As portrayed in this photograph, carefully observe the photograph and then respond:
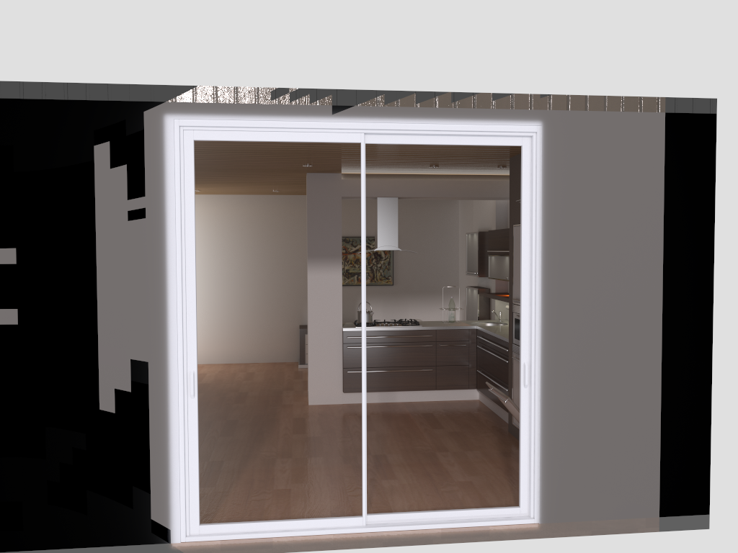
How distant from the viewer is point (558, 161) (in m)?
4.13

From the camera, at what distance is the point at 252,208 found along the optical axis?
10.2 meters

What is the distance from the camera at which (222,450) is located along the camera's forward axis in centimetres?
578

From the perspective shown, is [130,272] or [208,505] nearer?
[130,272]

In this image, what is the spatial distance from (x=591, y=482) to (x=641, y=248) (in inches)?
62.4

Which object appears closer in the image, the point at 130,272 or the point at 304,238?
the point at 130,272

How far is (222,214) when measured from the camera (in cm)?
1015

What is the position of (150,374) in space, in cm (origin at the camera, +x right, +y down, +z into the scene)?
(-133, 59, 389)

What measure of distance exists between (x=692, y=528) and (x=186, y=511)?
11.0 ft

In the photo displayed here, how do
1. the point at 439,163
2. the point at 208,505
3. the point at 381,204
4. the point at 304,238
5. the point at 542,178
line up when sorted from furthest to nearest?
the point at 304,238
the point at 381,204
the point at 439,163
the point at 208,505
the point at 542,178

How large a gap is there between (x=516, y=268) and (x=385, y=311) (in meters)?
4.60

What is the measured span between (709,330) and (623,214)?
3.26ft

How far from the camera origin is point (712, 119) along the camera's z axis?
4.23 meters

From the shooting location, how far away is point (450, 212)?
416 inches

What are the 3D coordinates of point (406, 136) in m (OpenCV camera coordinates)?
(0.24, -0.89, 4.06)

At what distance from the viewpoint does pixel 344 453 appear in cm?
569

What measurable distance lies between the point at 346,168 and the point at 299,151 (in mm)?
1289

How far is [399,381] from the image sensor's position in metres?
7.50

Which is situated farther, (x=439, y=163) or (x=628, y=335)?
(x=439, y=163)

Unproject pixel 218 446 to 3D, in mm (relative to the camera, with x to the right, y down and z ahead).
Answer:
(-1385, 1570, 5889)

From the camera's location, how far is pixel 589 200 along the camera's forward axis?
416 centimetres

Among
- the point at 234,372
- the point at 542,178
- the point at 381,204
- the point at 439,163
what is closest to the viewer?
the point at 542,178

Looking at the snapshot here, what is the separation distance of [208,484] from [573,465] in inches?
106
